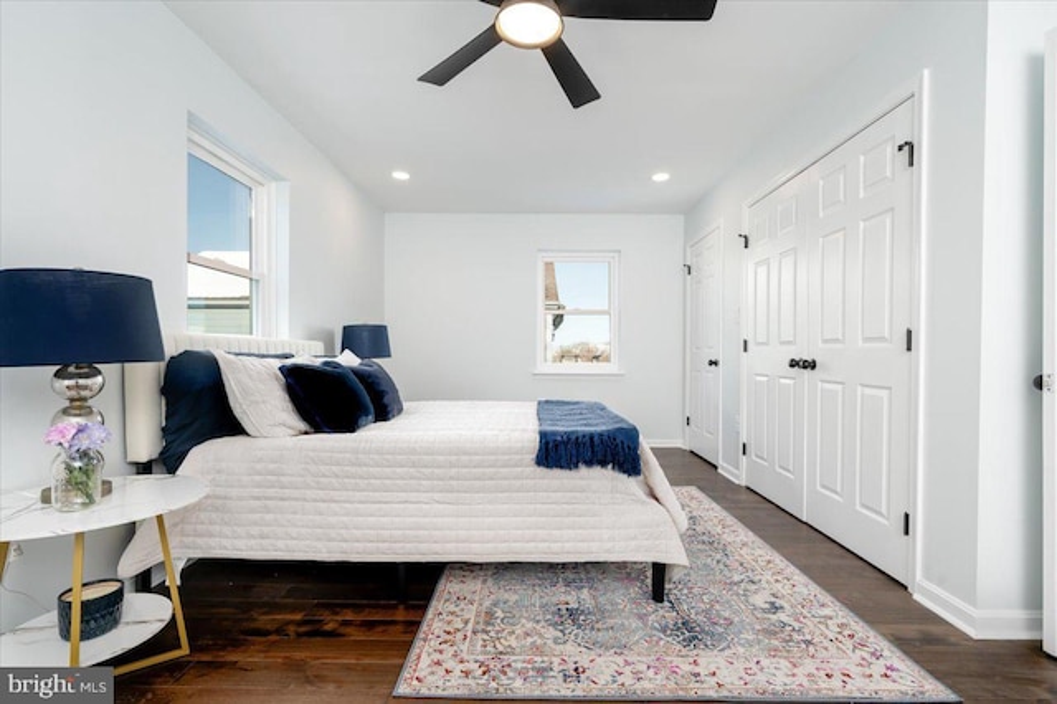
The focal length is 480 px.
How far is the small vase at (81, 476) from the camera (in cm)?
134.4
